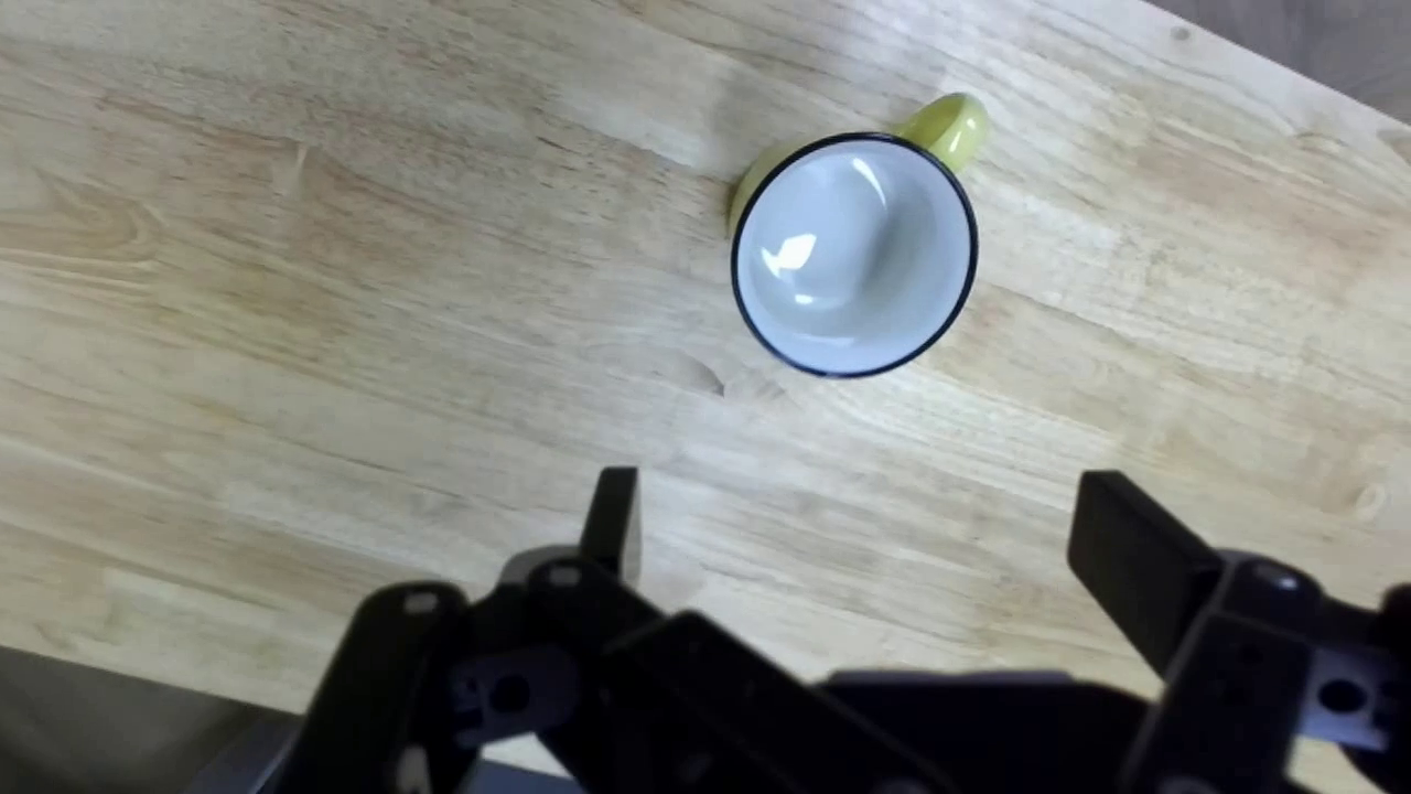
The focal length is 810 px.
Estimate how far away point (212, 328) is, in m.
0.394
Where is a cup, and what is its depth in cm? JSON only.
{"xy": [854, 251], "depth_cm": 39.1}
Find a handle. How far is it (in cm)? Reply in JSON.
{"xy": [948, 128], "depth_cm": 31.4}
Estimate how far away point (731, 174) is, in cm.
38.2
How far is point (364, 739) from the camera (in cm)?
8.4
